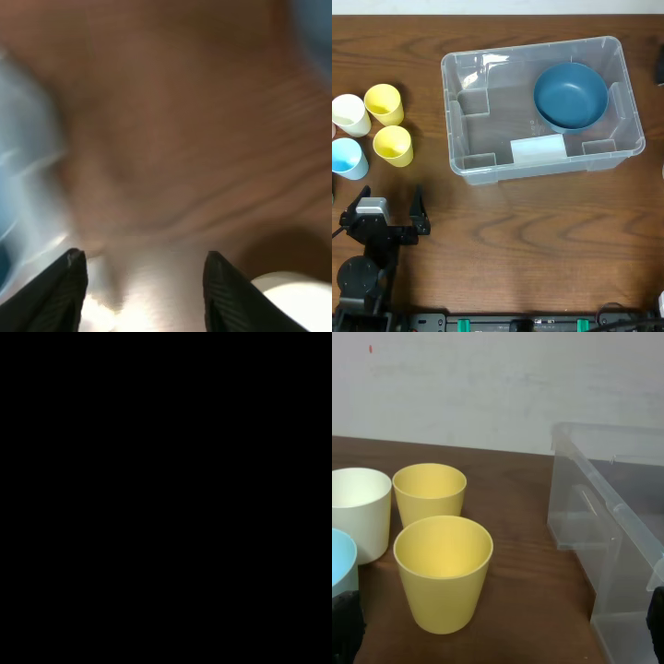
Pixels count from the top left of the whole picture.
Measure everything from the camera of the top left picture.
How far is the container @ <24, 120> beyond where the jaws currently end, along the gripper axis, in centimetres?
Approximately 19.8 cm.

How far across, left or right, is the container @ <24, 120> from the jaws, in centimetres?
About 11.0 cm to the left.

